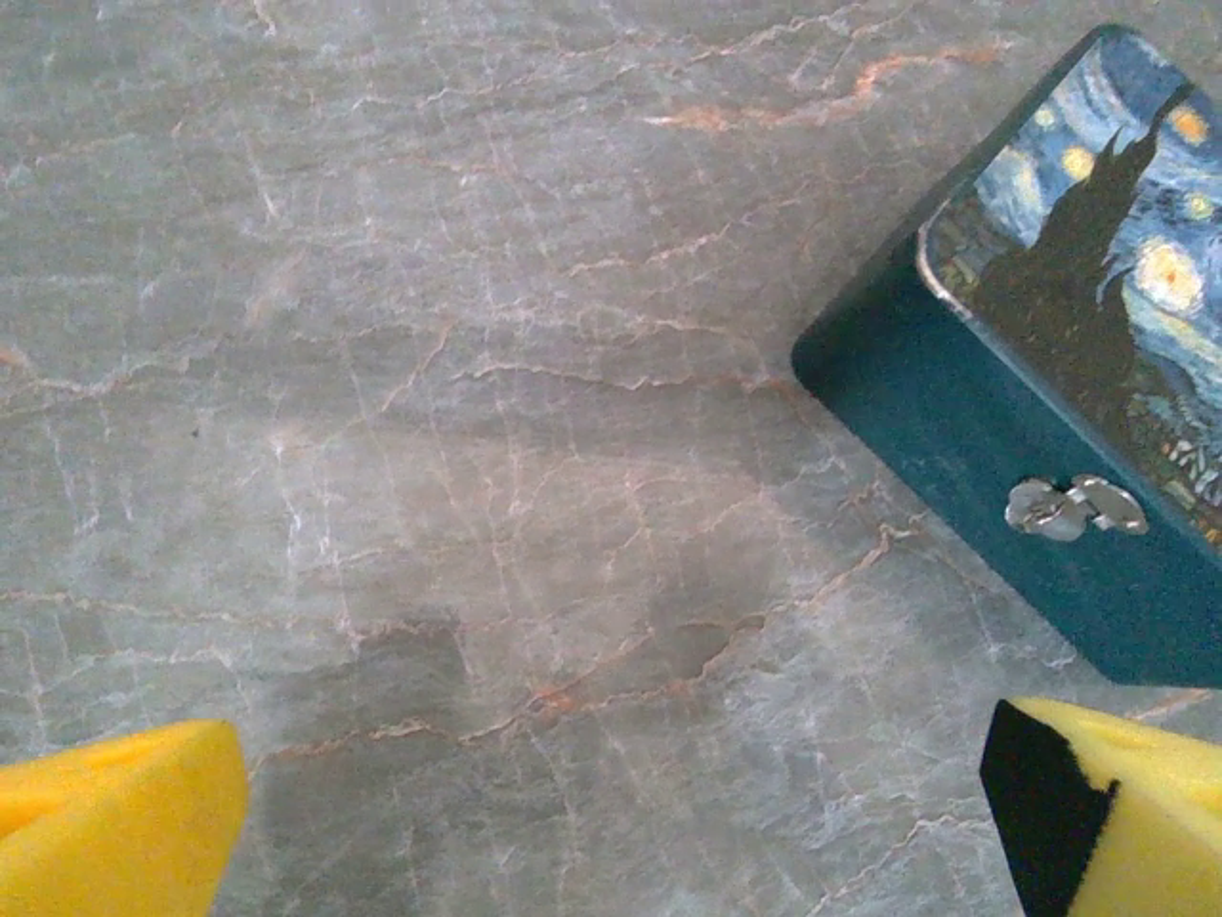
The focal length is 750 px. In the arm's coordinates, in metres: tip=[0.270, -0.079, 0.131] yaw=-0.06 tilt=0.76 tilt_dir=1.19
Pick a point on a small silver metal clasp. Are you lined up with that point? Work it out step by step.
Small silver metal clasp: at (1074, 505)
Where the gripper would land if lowered straight down: (491, 698)
Error right in the picture: about 0.152 m
Error up in the picture: about 0.049 m
Picture right, in the arm's axes = (cos(yaw), sin(yaw)) = (cos(-0.06), sin(-0.06)) = (0.998, -0.060)
Picture up, in the arm's axes = (-sin(yaw), cos(yaw)) = (0.060, 0.998)
Move = error right * picture right + error up * picture up = 0.152 * (0.998, -0.060) + 0.049 * (0.060, 0.998) = (0.155, 0.040) m
Target = tip + move = (0.270, -0.079) + (0.155, 0.040) = (0.425, -0.039) m
Distance to move = sqrt(0.155^2 + 0.040^2) = 0.160 m
Lined up (within 0.02 m)? 0.160 >= 0.02, so no
